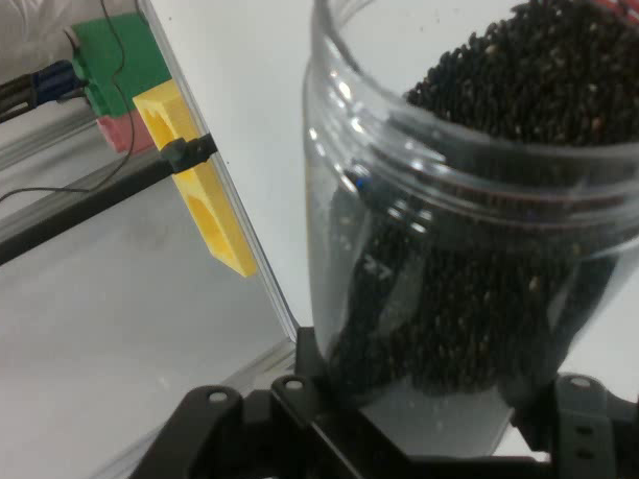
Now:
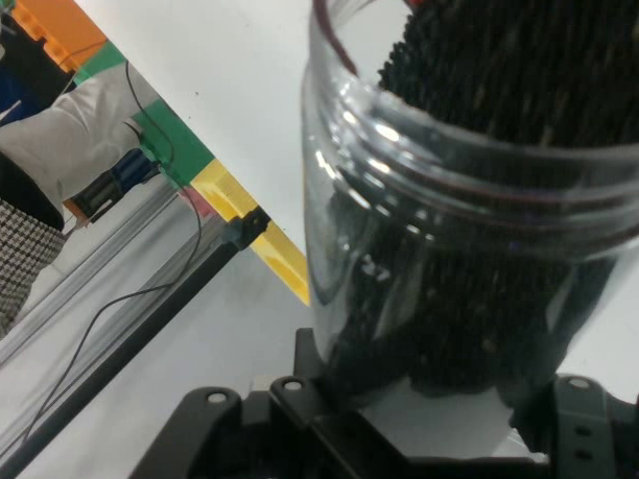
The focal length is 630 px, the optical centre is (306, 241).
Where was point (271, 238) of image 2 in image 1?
[205, 175]
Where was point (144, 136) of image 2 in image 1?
[80, 50]
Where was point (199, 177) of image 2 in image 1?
[145, 96]
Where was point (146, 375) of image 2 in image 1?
[16, 291]
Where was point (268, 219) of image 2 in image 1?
[214, 150]
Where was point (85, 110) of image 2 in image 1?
[29, 2]
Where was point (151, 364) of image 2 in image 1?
[24, 282]
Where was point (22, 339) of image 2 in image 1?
out of view
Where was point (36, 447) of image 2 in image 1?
out of view
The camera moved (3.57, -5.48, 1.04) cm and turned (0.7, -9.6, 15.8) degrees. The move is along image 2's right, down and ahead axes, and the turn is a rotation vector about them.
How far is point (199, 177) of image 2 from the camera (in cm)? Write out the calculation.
In image 1: (145, 96)
Lens distortion: small
Corrected for the turn = (145, 96) rotated by (-0.7, 9.6, -15.8) degrees = (222, 142)
Shift in y = 142 - 177 = -35 px
Pixels from centre = 142 - 241 = -99 px
Depth = (focal length × move down - pixels from centre × move ahead) / shift = (630 × (-5.48) - (-99) × 1.04) / (-35) = (-3452.4 - (-102.96)) / (-35) = -3349.44 / (-35) = 95.7 cm
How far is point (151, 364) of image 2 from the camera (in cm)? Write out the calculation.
In image 1: (24, 282)
Lens distortion: small
Corrected for the turn = (24, 282) rotated by (-0.7, 9.6, -15.8) degrees = (163, 344)
Shift in y = 344 - 364 = -20 px
Pixels from centre = 344 - 241 = 103 px
Depth = (focal length × move down - pixels from centre × move ahead) / shift = (630 × (-5.48) - 103 × 1.04) / (-20) = (-3452.4 - 107.12) / (-20) = -3559.52 / (-20) = 178.0 cm
